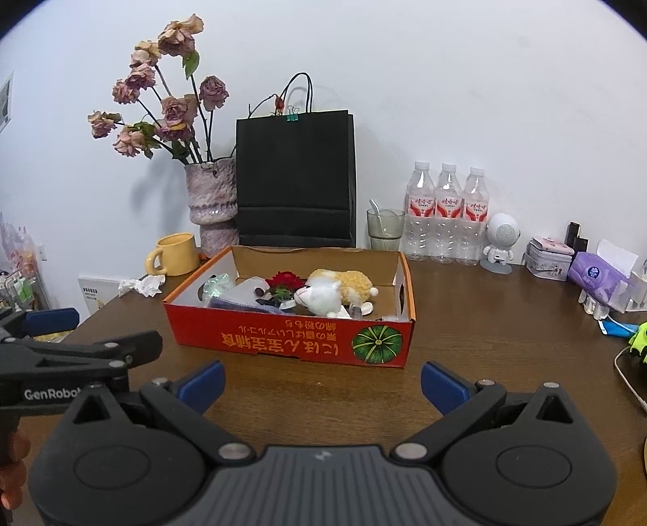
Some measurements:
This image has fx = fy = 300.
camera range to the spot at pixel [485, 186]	57.5 cm
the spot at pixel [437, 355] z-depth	38.1 cm
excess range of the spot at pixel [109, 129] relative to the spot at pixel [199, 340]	11.4 cm
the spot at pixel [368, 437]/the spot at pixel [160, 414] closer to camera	the spot at pixel [160, 414]
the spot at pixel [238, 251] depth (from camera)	57.1 cm
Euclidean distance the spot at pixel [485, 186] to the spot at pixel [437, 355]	42.8 cm
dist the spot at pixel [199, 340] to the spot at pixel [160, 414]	35.5 cm
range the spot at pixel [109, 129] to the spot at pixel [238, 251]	47.7 cm
